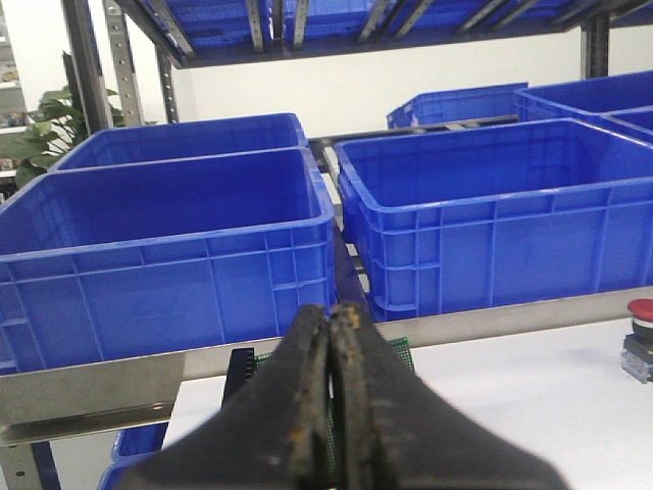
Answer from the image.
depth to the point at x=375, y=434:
3in
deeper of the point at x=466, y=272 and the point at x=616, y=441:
The point at x=466, y=272
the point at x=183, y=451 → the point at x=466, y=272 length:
23in
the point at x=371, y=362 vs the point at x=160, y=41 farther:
The point at x=160, y=41
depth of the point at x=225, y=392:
16in
